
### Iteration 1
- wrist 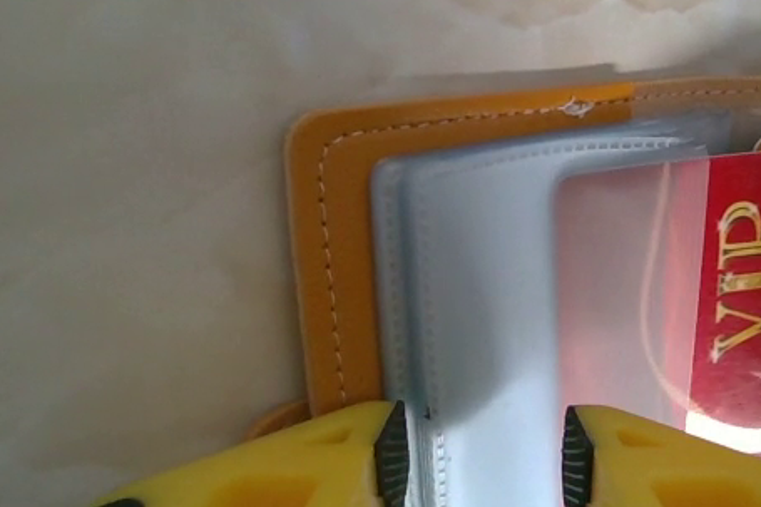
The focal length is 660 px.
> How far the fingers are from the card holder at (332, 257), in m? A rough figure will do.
0.03

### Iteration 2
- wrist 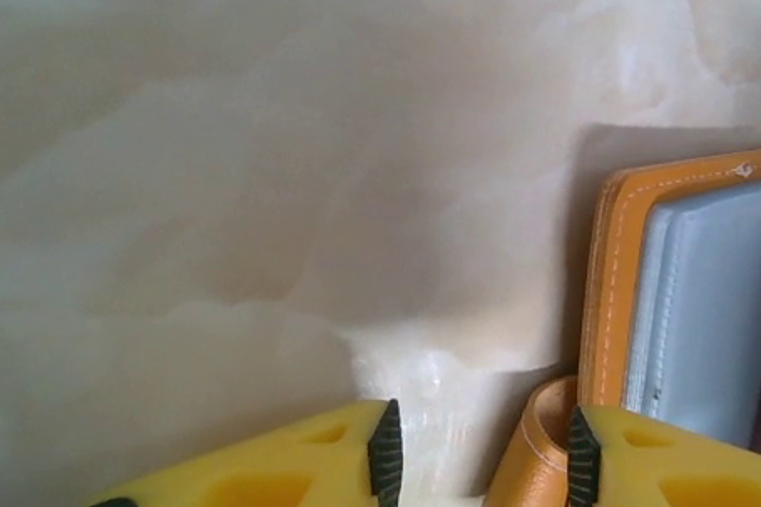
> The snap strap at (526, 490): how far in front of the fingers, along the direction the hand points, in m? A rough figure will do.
0.01
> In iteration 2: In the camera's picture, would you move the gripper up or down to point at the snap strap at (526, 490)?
down
